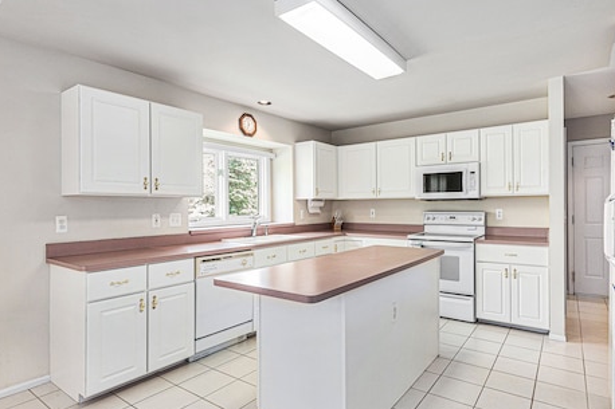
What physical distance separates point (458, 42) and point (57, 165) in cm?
304

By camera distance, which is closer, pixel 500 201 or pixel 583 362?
pixel 583 362

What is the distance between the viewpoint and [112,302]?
8.56 ft

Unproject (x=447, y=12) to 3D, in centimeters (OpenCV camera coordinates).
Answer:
(85, -116, 215)

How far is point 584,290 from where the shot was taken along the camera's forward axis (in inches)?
185

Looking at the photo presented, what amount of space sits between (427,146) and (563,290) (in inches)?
80.2

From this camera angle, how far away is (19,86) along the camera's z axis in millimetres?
2696

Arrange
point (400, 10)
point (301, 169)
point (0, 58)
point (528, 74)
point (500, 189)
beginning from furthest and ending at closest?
point (301, 169) > point (500, 189) > point (528, 74) > point (0, 58) > point (400, 10)

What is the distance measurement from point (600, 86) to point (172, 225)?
4277 millimetres

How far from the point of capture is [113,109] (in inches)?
113

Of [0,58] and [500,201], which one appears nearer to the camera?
[0,58]

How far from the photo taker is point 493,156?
384cm

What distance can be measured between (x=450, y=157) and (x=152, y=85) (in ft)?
10.3

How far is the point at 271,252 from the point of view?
380 centimetres

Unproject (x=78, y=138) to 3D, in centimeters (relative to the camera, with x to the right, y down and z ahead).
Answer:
(-158, -47, 273)

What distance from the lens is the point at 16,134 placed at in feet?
8.84

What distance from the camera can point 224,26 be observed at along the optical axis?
2.38 m

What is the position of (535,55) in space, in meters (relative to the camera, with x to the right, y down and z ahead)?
(1.78, -1.17, 2.74)

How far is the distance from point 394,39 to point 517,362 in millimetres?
2630

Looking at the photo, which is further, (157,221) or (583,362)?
(157,221)

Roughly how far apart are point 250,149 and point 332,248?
5.35ft

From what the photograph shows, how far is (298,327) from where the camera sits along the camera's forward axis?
2048mm

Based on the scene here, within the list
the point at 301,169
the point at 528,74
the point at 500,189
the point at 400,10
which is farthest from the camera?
the point at 301,169
